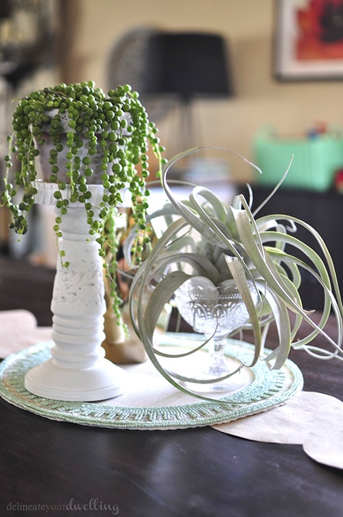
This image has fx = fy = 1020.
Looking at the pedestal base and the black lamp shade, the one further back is the black lamp shade.
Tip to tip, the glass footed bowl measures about 0.15 meters.
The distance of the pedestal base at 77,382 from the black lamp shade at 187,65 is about 2.39 meters.
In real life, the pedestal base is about 0.13 meters long.
